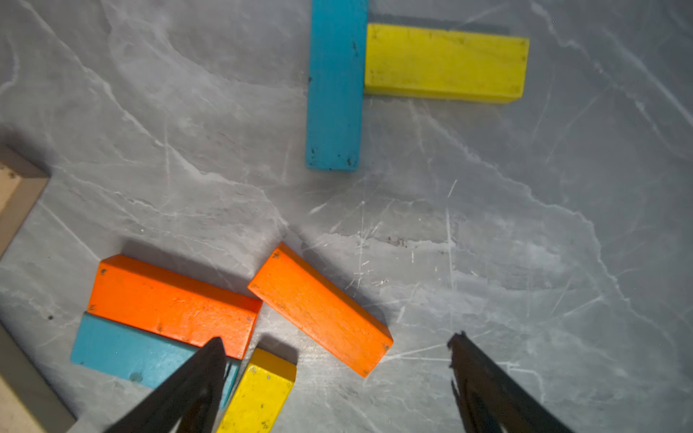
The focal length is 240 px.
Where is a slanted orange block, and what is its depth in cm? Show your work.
Location: (320, 309)
Edges: (263, 264), (380, 359)
Size in the image = √((380 − 263)² + (359 − 264)²) = 151 px
Real size ≈ 8.9 cm
Distance from the camera = focal length × real size / size in the image = 240 × 8.9 / 151 = 14.1 cm
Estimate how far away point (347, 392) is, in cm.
16.8
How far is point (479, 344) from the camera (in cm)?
16.8
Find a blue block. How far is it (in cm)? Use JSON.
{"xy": [334, 85], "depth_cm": 12.9}
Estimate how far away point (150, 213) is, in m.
0.147
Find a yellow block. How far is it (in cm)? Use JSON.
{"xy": [444, 62], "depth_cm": 13.2}
